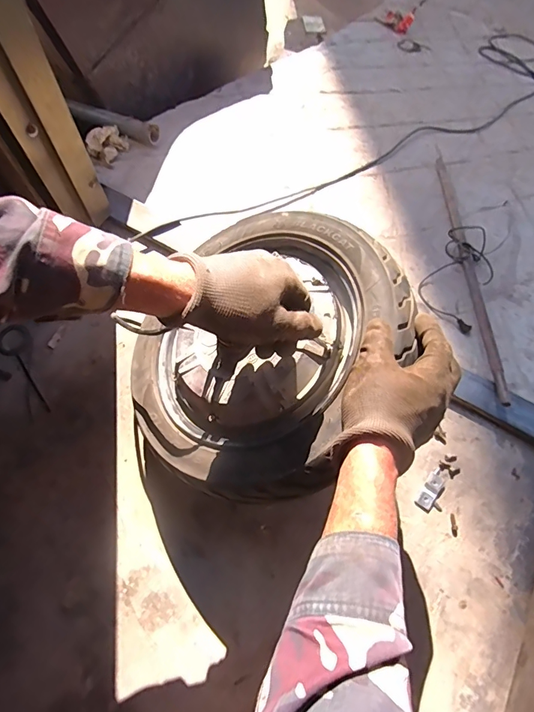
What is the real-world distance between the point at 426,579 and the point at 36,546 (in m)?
0.513

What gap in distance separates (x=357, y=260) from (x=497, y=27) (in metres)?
1.757

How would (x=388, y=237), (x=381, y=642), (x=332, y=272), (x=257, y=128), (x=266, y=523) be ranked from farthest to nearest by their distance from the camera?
(x=257, y=128) → (x=388, y=237) → (x=266, y=523) → (x=332, y=272) → (x=381, y=642)

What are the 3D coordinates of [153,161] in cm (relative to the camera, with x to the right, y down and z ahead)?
(-21.8, -37.6, 78.4)

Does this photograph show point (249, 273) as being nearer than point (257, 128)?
Yes

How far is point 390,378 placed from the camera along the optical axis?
1.135ft

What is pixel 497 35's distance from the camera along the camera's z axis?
1520mm

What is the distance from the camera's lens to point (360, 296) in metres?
0.437

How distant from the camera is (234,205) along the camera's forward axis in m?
0.785

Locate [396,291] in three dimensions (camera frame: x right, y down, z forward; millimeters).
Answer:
(132, -66, 418)

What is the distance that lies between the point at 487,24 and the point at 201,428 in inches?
75.94

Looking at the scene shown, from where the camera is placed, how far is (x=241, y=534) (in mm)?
548

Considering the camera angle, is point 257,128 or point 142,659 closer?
point 142,659

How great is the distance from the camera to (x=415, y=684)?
1.694 ft

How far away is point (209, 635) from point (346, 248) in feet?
1.628

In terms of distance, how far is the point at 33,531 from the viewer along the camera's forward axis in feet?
1.773

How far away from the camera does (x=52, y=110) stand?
1.578 feet

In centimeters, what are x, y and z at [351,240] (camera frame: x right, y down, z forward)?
(9.5, -13.1, 46.1)

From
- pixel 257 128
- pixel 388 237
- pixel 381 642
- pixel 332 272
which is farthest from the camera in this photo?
pixel 257 128

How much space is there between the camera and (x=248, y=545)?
0.546 meters

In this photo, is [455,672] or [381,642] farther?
[455,672]

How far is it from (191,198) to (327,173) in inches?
11.84

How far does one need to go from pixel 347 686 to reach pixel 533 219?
969mm
